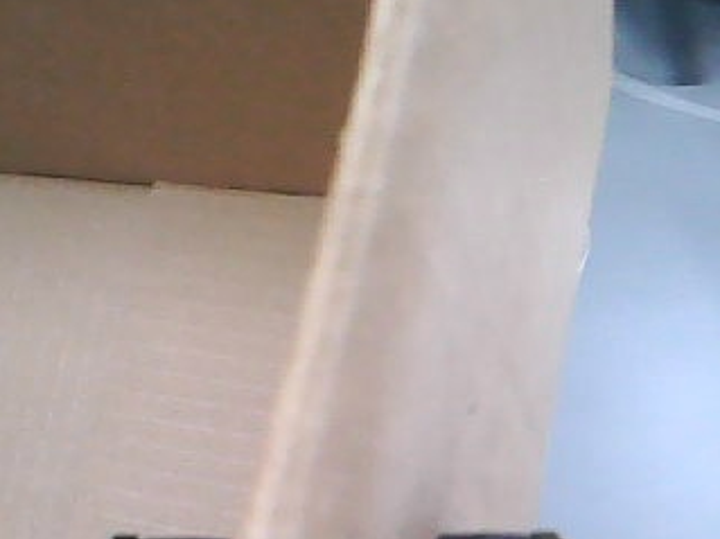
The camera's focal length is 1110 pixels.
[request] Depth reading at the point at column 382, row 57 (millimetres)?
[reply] 89 mm
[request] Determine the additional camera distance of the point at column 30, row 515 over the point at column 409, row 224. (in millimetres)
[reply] 241 mm
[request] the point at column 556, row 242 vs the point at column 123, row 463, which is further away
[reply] the point at column 123, row 463
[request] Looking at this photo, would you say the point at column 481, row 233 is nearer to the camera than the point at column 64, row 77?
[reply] yes
